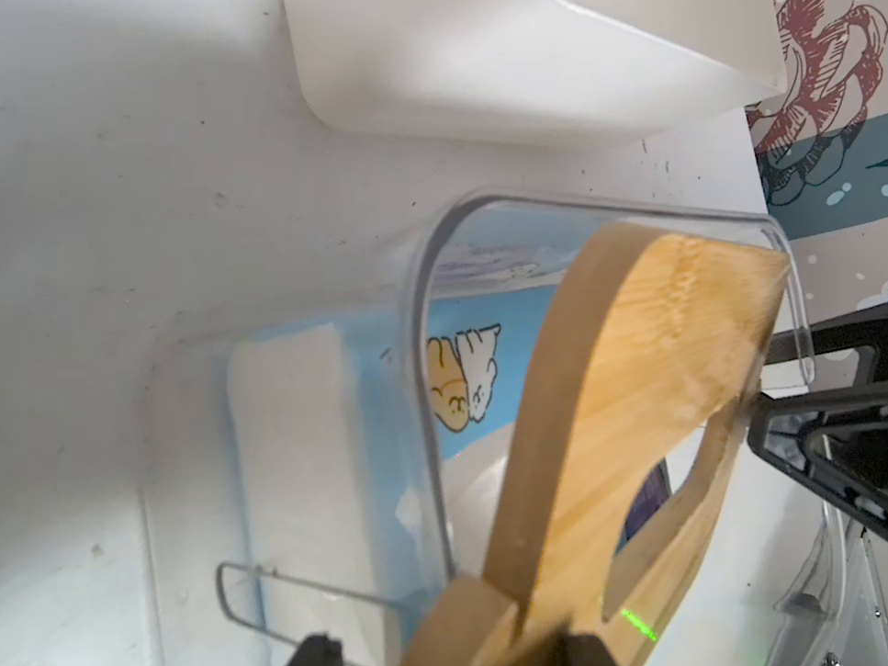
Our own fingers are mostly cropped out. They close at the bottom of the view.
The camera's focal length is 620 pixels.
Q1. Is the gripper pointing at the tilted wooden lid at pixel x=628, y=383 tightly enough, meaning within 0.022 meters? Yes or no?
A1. no

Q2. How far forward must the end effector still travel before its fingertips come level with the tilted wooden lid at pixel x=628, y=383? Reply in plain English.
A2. Along the gripper's pointing direction, the tilted wooden lid at pixel x=628, y=383 lies ahead of the fingertips by 1.9 centimeters.

